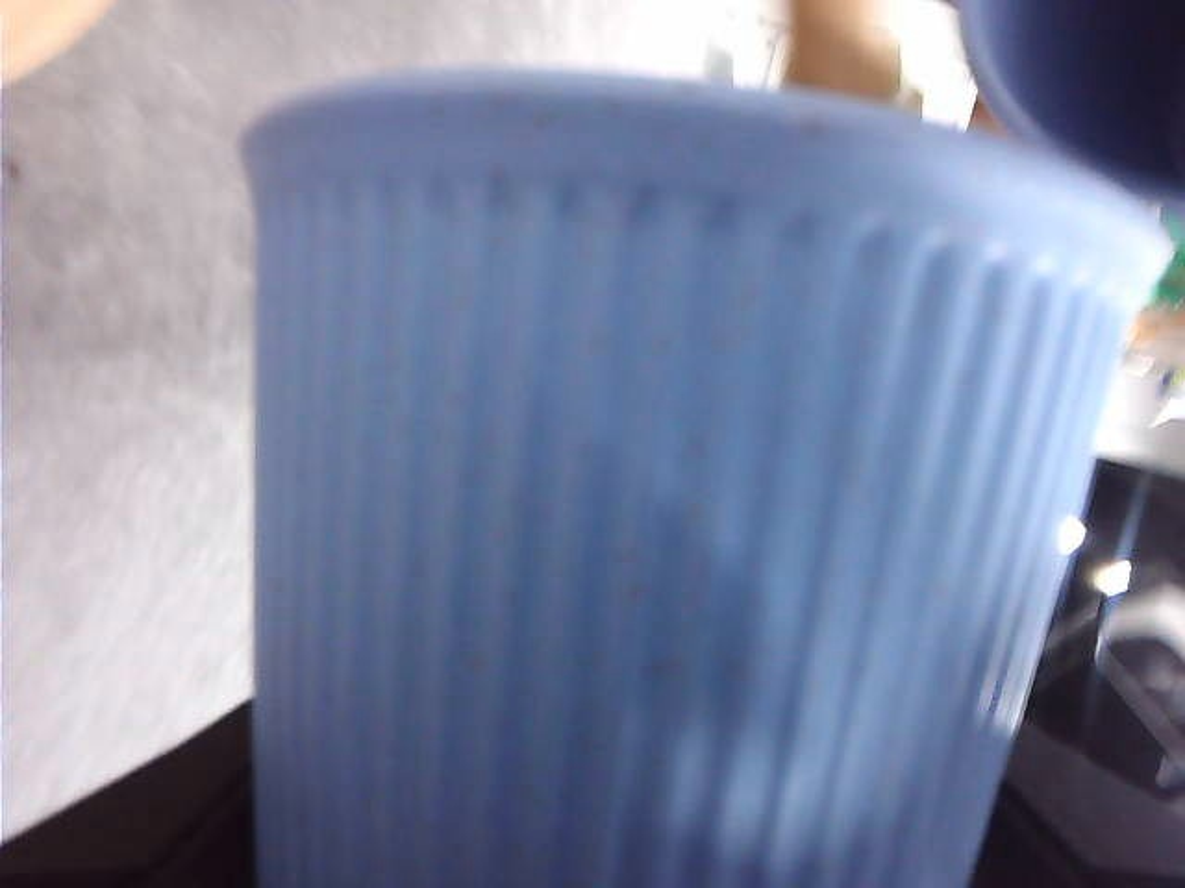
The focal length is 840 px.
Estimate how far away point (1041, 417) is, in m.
0.064
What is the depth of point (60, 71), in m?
0.164
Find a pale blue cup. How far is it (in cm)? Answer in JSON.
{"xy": [680, 398], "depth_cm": 5.7}
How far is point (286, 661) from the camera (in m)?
0.072
